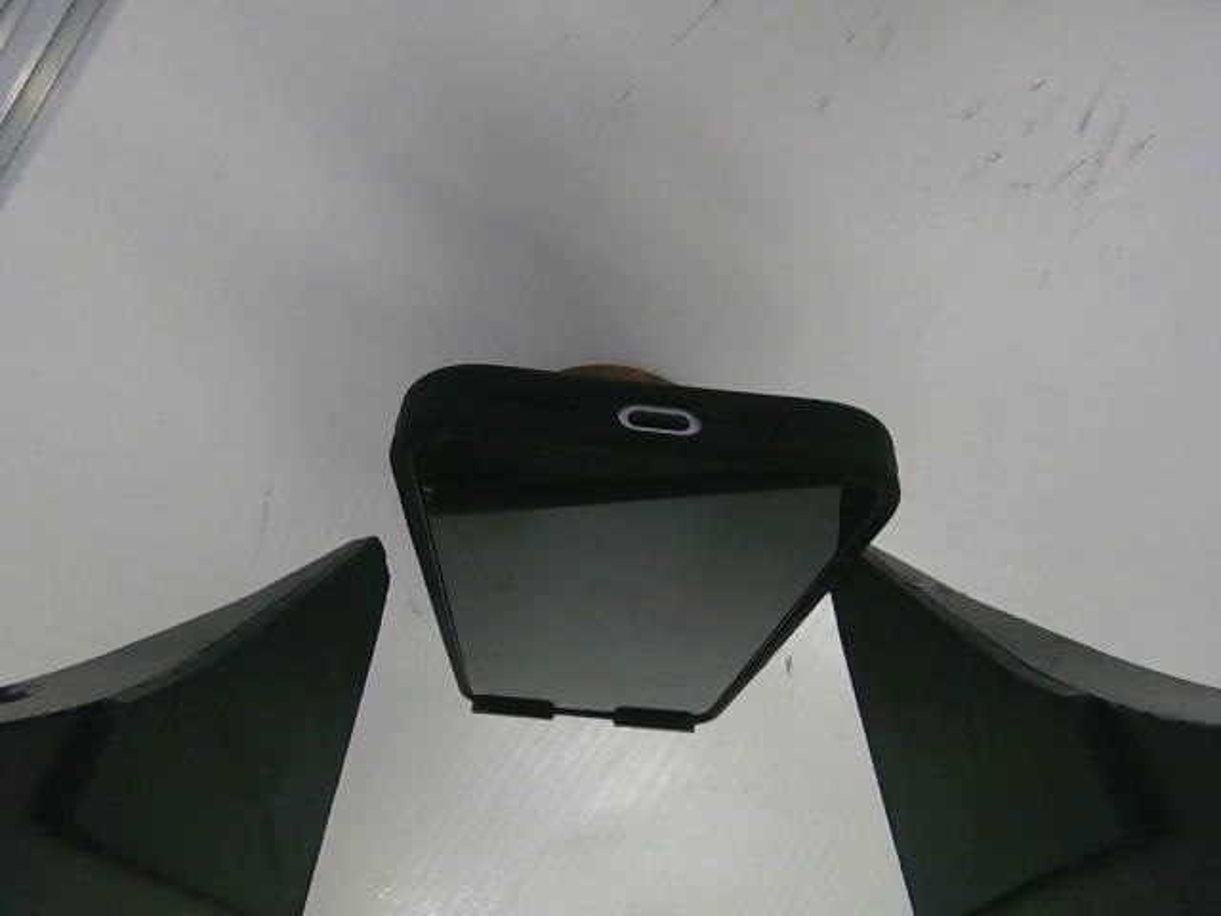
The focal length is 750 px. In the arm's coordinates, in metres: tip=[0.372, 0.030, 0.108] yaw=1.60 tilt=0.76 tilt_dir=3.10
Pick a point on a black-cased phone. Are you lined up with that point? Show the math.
Black-cased phone: at (630, 592)
Going straight down, the gripper lands at: (606, 556)
Error right in the picture ~ 0.004 m
Error up in the picture ~ -0.006 m
Picture right, in the arm's axes = (cos(yaw), sin(yaw)) = (cos(1.60), sin(1.60)) = (-0.029, 1.000)
Picture up, in the arm's axes = (-sin(yaw), cos(yaw)) = (-1.000, -0.029)
Move = error right * picture right + error up * picture up = 0.004 * (-0.029, 1.000) + (-0.006) * (-1.000, -0.029) = (0.006, 0.004) m
Goal = tip + move = (0.372, 0.030) + (0.006, 0.004) = (0.378, 0.034) m
Distance to move = sqrt(0.006**2 + 0.004**2) = 0.007 m
Lined up (within 0.02 m)? 0.007 < 0.02, so yes
